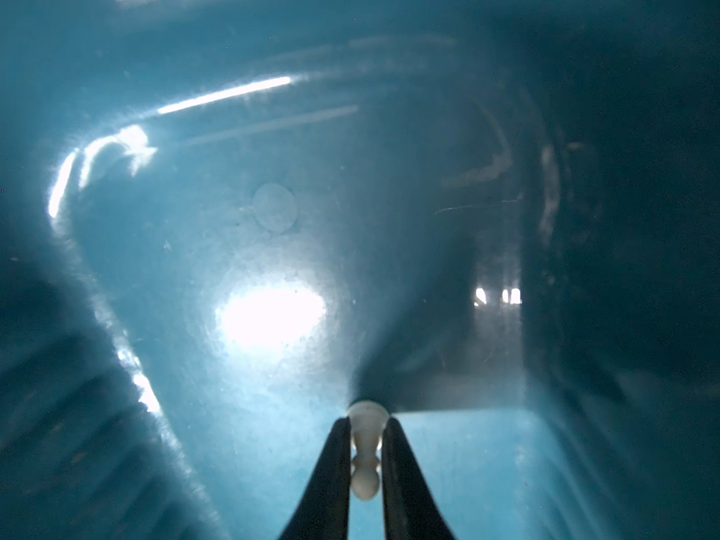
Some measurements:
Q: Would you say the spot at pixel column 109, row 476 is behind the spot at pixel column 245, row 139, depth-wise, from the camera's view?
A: Yes
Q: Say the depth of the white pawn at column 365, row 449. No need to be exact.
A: 90 mm or so.
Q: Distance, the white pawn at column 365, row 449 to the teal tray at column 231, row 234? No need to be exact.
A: Looks like 69 mm.
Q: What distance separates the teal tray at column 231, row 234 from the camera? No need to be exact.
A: 82 mm or so.
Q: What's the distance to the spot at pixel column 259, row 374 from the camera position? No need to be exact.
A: It's 101 mm away.
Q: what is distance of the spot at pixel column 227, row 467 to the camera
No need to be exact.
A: Roughly 122 mm.
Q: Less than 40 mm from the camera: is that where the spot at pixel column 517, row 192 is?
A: No
